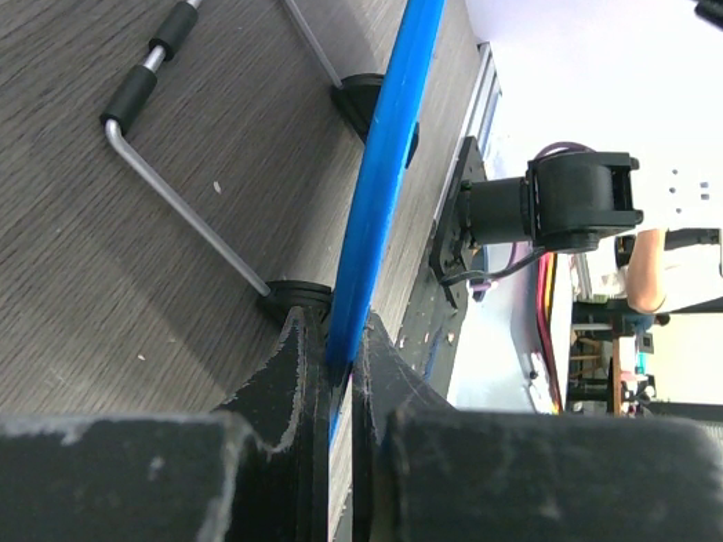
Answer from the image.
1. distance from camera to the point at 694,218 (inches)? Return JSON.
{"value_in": 18.2}
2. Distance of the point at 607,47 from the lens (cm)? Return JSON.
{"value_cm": 68.7}
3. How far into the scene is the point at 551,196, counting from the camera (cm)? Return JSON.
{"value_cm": 46.7}
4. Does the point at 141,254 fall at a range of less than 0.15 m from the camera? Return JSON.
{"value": false}
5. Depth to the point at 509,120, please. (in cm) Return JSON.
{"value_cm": 78.7}
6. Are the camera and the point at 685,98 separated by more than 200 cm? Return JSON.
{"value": false}
